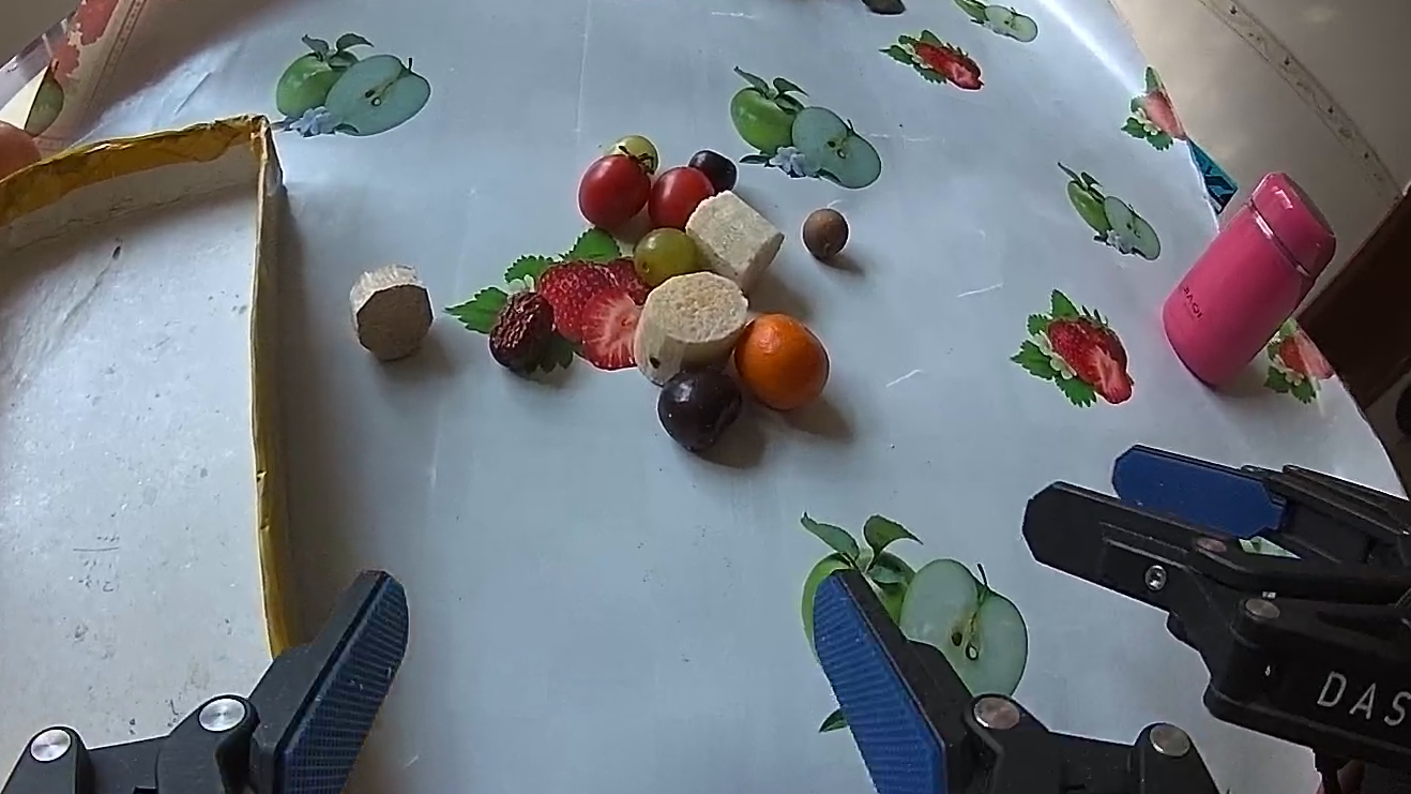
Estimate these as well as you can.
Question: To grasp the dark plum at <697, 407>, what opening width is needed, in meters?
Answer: 0.031 m

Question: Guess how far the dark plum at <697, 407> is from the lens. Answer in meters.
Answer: 0.221 m

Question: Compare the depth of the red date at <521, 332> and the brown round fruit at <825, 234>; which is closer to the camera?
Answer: the red date

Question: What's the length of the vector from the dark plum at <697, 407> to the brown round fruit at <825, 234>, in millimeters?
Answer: 122 mm

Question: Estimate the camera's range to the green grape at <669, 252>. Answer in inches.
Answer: 10.2 in

